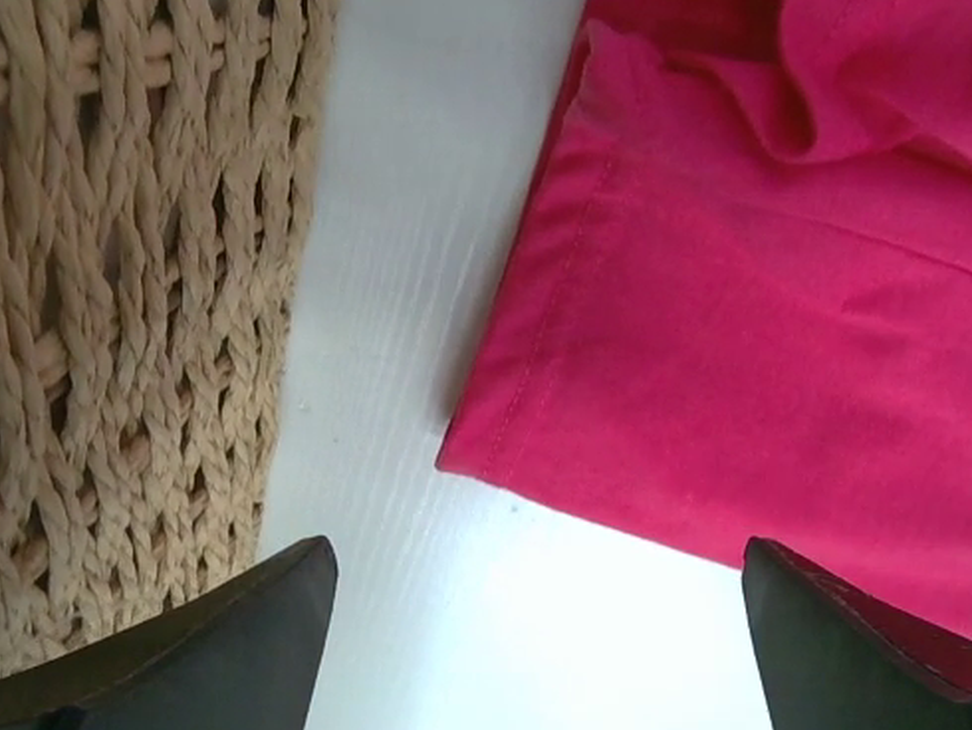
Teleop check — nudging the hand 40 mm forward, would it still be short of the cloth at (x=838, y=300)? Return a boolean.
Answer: True
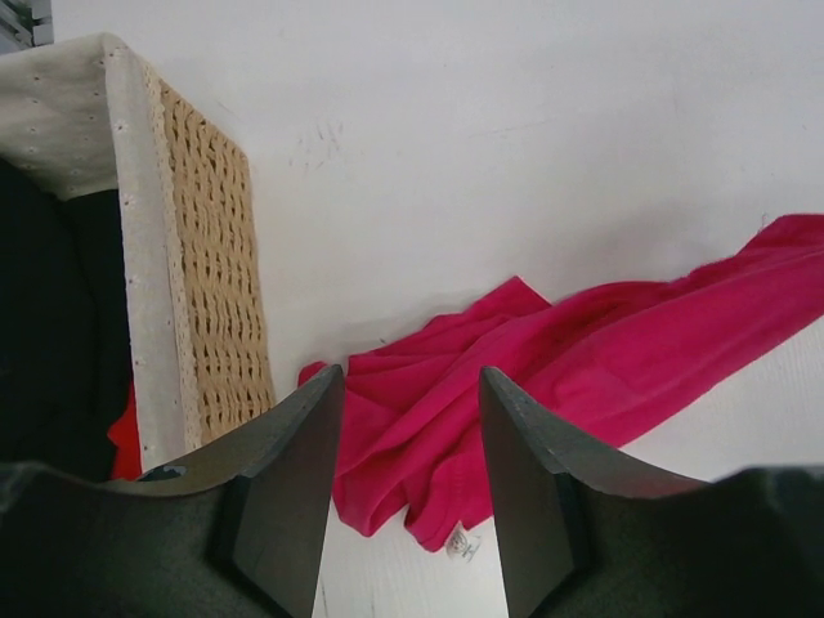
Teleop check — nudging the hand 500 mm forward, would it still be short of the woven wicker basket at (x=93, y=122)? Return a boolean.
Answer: False
